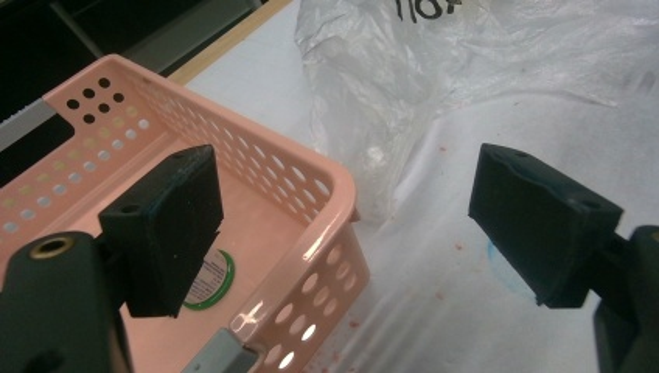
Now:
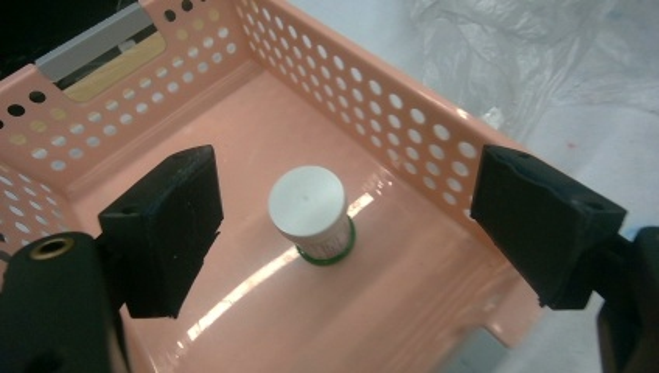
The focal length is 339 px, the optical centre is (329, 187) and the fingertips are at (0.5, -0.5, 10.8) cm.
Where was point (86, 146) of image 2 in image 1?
[3, 234]
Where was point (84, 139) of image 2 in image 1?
[1, 227]
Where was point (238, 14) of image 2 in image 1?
[142, 96]
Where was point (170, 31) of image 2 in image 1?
[76, 117]
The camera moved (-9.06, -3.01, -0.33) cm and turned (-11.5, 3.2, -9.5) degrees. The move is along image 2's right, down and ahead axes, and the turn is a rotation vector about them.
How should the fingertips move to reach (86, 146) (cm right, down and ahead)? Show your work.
Same point in image 1: (3, 234)
Lens distortion: small
Corrected for the turn = (3, 234) rotated by (11.5, -3.2, 9.5) degrees = (-36, 107)
Disparity in x = -36 − 86 = -122 px
Pixels from centre = -36 − 329 = -365 px
Depth = (focal length × move right − pixels from centre × move ahead) ÷ disparity = (339 × (-9.06) − (-365) × (-0.33)) ÷ (-122) = (-3071.34 − 120.45) ÷ (-122) = -3191.79 ÷ (-122) = 26.2 cm
Right of the camera ≈ -19.1 cm
Down from the camera ≈ -3.2 cm
From the fingertips = (right, down, depth) − fingertips = (-19.1, -3.2, 26.2) − (0.5, -0.5, 10.8) = (-19.6, -2.7, 15.4) cm
Between the fingers? no
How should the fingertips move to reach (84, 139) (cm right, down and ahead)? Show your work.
Same point in image 1: (1, 227)
Lens distortion: small
Corrected for the turn = (1, 227) rotated by (11.5, -3.2, 9.5) degrees = (-39, 99)
Disparity in x = -39 − 84 = -123 px
Pixels from centre = -39 − 329 = -368 px
Depth = (focal length × move right − pixels from centre × move ahead) ÷ disparity = (339 × (-9.06) − (-368) × (-0.33)) ÷ (-123) = (-3071.34 − 121.44) ÷ (-123) = -3192.78 ÷ (-123) = 26.0 cm
Right of the camera ≈ -19.1 cm
Down from the camera ≈ -3.7 cm
From the fingertips = (right, down, depth) − fingertips = (-19.1, -3.7, 26.0) − (0.5, -0.5, 10.8) = (-19.6, -3.2, 15.2) cm
Between the fingers? no
